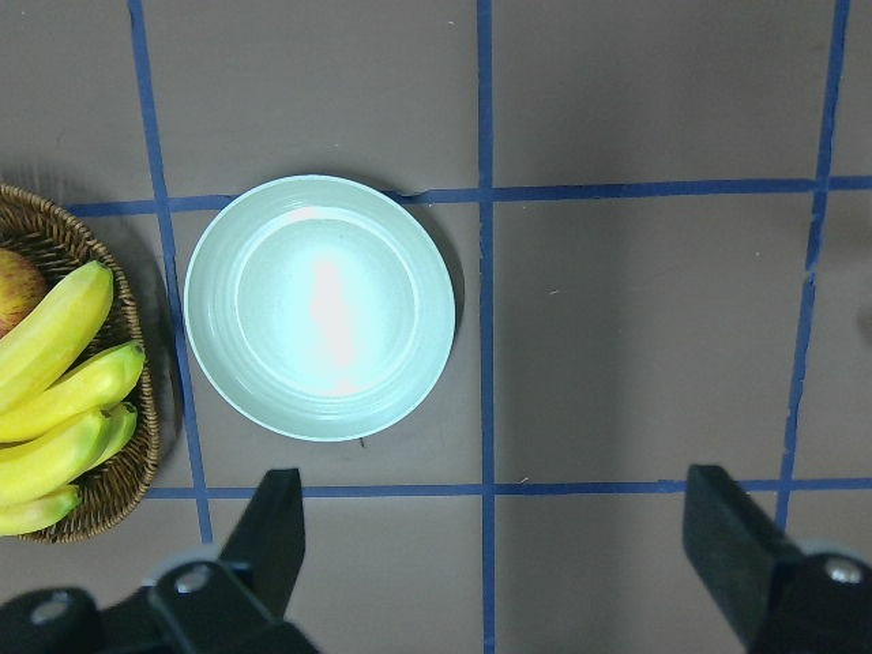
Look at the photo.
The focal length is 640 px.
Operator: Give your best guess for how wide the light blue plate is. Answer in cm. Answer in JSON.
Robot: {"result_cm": 19.4}
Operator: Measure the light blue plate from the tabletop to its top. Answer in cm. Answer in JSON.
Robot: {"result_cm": 2.3}
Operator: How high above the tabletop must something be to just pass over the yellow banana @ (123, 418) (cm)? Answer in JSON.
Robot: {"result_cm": 5.9}
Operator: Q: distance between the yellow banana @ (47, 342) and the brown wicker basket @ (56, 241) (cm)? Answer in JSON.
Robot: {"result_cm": 8.8}
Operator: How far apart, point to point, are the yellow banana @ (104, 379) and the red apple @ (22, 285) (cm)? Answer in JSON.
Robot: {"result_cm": 8.8}
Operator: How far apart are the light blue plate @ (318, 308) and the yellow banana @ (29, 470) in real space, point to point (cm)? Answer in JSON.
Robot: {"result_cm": 22.5}
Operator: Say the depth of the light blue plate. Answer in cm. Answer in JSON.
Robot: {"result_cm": 47.7}
